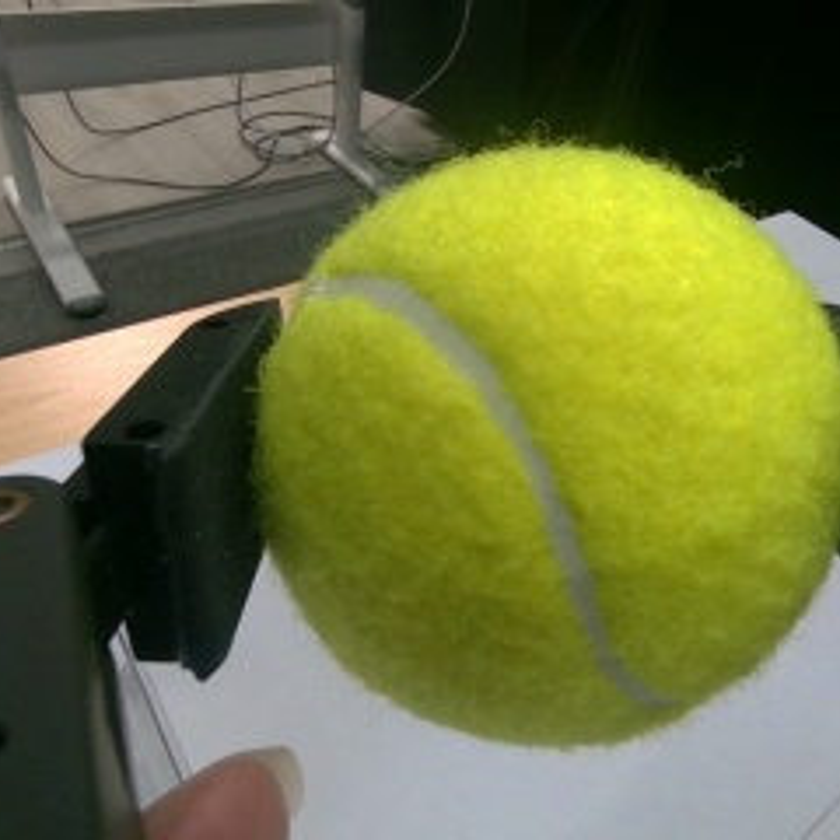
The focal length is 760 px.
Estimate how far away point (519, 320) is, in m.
0.071
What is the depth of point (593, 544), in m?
0.072
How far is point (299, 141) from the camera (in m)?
2.083
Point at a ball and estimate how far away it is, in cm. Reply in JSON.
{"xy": [558, 439], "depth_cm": 7.1}
